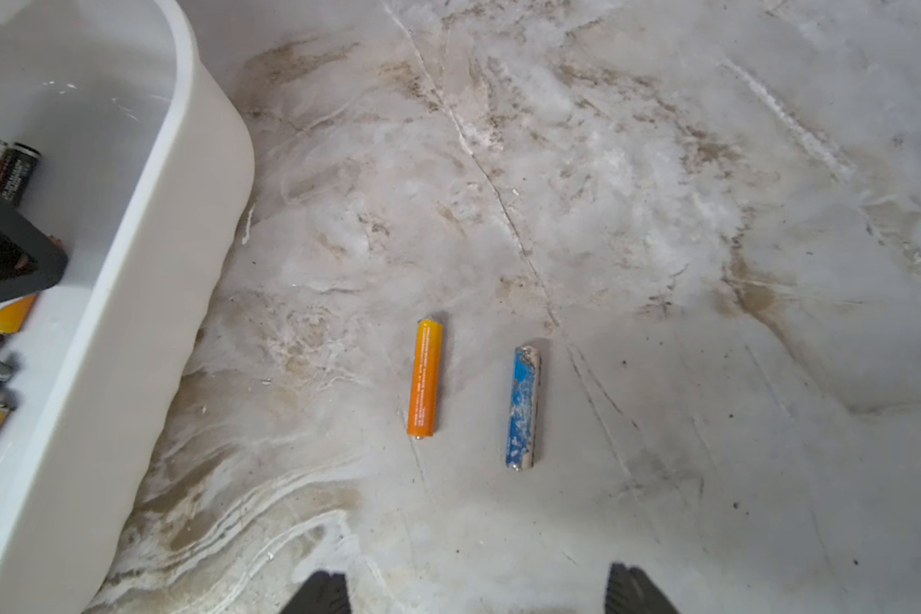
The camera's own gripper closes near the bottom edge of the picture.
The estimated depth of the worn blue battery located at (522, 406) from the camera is 18.7 cm.
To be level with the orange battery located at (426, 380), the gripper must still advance 9.9 cm.
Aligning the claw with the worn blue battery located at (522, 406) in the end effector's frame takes 1.5 cm right and 2.5 cm down.
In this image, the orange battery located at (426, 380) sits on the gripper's left.
